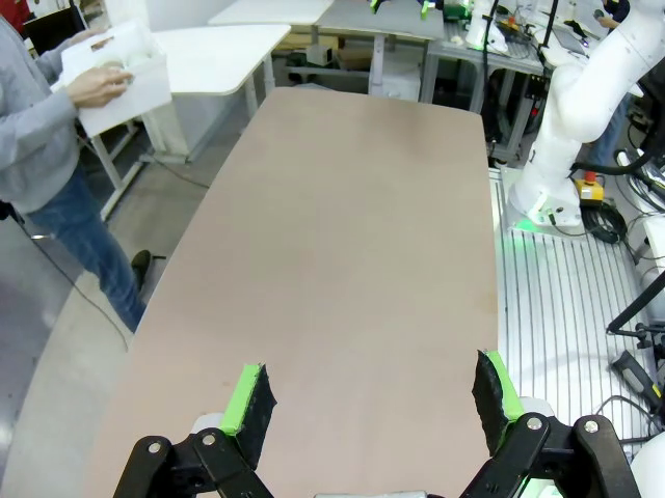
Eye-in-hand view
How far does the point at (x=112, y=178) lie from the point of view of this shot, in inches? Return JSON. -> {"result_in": 79}
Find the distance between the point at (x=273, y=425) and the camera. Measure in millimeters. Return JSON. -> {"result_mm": 502}
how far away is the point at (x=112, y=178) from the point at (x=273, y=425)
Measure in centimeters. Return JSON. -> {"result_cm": 210}
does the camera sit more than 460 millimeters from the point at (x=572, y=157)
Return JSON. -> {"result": true}
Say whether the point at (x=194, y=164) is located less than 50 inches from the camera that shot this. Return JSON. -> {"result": false}
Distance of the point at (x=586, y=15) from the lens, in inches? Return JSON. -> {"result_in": 83}
